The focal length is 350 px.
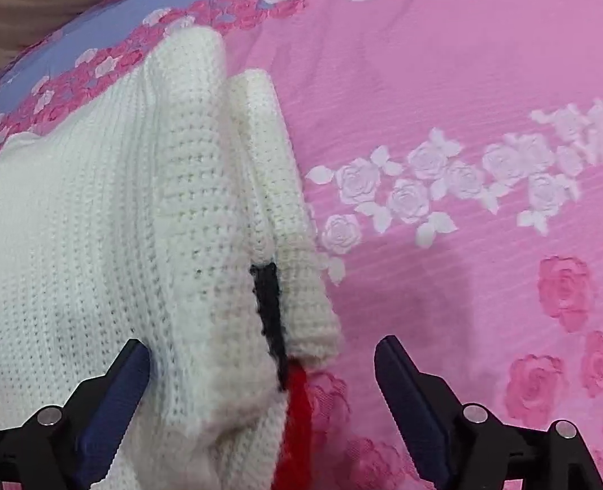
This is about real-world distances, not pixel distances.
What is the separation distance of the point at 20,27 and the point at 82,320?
25.57 inches

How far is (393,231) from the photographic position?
0.540 feet

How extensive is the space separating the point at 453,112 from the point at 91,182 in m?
0.198

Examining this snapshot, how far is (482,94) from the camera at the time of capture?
7.16 inches

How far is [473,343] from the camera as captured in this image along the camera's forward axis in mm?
138

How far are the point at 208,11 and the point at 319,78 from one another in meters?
0.165

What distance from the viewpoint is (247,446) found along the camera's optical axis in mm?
107

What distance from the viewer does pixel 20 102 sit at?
1.075ft

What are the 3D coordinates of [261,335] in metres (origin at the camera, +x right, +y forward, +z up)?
(-0.013, 0.115, -0.031)

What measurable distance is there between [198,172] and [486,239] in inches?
5.23

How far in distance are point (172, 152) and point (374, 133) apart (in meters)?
0.113

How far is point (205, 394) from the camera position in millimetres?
96

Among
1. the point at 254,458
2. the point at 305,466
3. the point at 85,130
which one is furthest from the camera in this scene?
the point at 85,130

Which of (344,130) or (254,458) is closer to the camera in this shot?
(254,458)

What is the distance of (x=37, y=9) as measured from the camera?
365 mm

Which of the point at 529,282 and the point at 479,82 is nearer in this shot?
the point at 529,282

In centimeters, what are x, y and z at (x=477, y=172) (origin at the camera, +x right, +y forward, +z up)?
(9.4, 16.5, 3.8)

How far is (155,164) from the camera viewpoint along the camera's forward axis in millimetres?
126

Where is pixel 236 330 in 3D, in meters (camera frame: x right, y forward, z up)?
(-0.021, 0.109, -0.028)

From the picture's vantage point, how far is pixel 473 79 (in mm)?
187

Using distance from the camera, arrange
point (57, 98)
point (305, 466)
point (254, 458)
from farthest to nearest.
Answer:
point (57, 98), point (305, 466), point (254, 458)

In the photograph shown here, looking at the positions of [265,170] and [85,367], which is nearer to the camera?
[85,367]

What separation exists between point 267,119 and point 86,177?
98 mm
